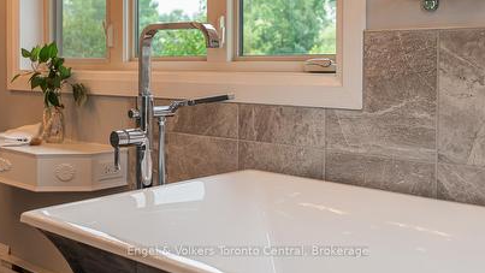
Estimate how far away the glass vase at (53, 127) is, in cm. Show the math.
Opposite edges: (52, 107), (52, 142)
Physical size ~ 15.7 cm
Apparent size = 142 - 107 = 35 px
Focal length ~ 570 px
Depth = focal length * physical size / apparent size = 570 * 15.7 / 35 = 255.7 cm
